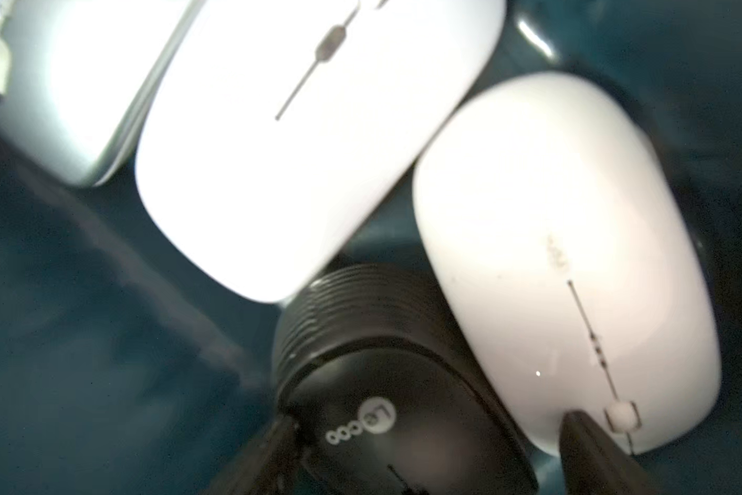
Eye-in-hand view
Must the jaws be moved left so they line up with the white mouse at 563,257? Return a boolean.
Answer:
false
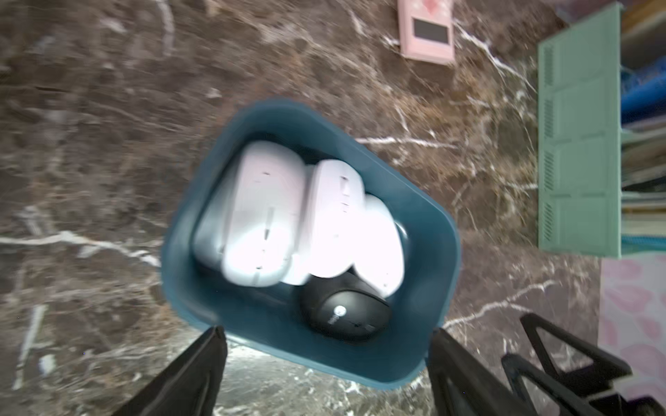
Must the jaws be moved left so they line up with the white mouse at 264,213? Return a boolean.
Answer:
true
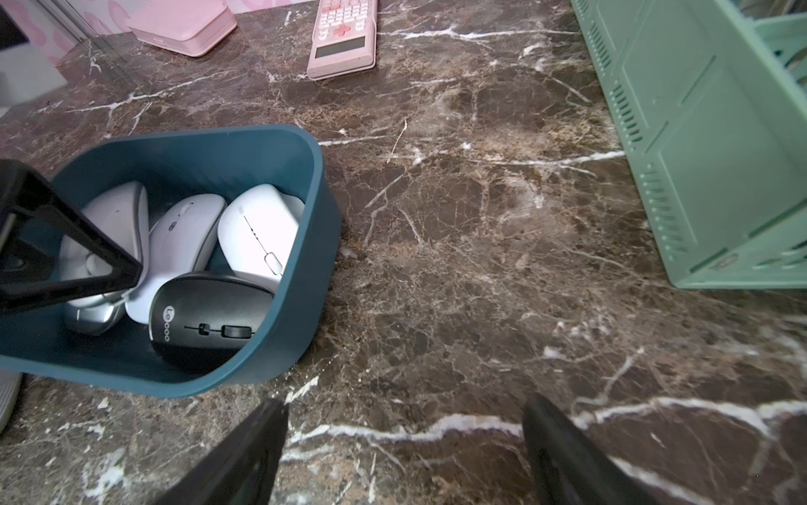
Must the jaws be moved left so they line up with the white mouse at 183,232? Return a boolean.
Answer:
true
